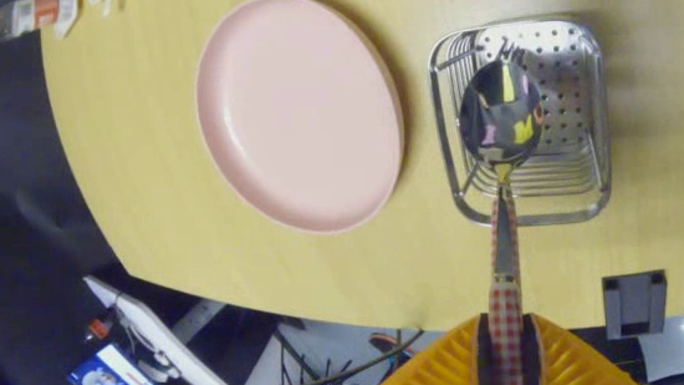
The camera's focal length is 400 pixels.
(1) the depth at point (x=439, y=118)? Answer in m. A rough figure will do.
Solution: 0.26 metres
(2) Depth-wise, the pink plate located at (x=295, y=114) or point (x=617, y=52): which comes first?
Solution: point (x=617, y=52)
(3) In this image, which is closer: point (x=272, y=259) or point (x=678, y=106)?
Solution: point (x=678, y=106)
